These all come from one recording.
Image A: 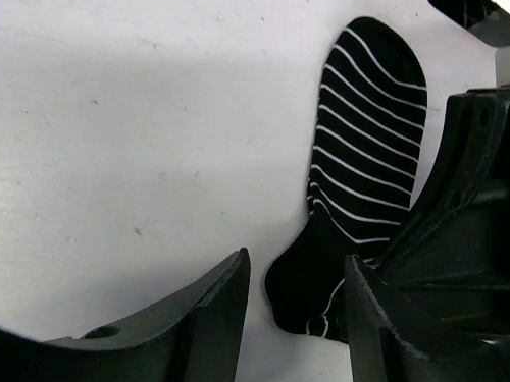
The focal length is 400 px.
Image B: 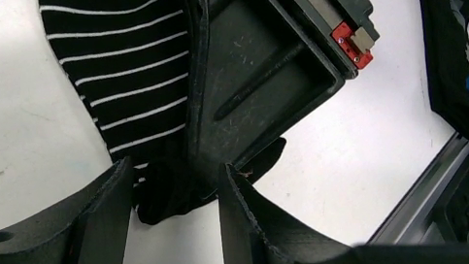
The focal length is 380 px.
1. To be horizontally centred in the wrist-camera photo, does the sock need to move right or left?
right
